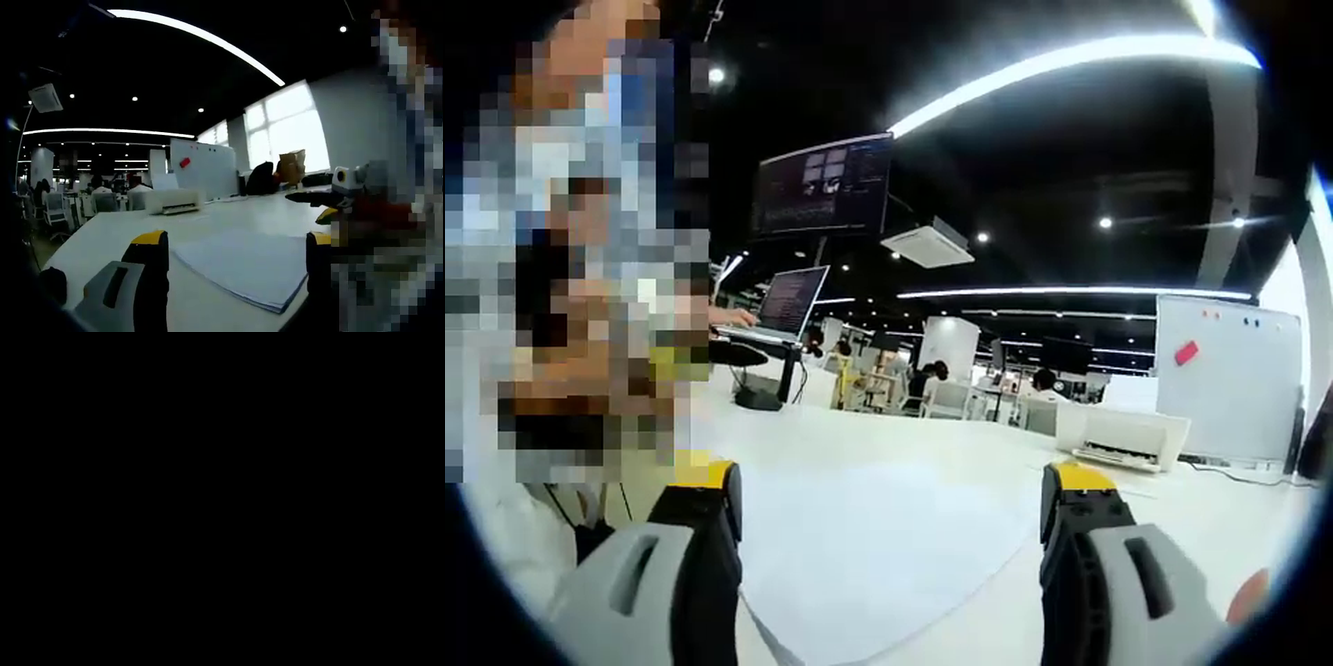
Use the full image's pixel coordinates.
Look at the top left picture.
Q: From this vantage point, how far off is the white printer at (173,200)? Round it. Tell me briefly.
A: Measured from the camera, the white printer at (173,200) is 0.9 m away.
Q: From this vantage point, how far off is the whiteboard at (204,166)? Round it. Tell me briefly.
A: Measured from the camera, the whiteboard at (204,166) is 1.5 m away.
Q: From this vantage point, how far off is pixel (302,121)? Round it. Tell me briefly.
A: Measured from the camera, pixel (302,121) is 2.6 m away.
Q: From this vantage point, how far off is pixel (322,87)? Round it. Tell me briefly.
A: Measured from the camera, pixel (322,87) is 2.2 m away.
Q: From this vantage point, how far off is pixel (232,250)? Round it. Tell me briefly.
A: Measured from the camera, pixel (232,250) is 0.3 m away.
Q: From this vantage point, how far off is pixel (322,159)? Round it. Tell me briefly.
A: Measured from the camera, pixel (322,159) is 2.3 m away.
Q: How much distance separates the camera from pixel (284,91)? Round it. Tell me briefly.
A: The estimated depth of pixel (284,91) from the camera is 2.8 m.
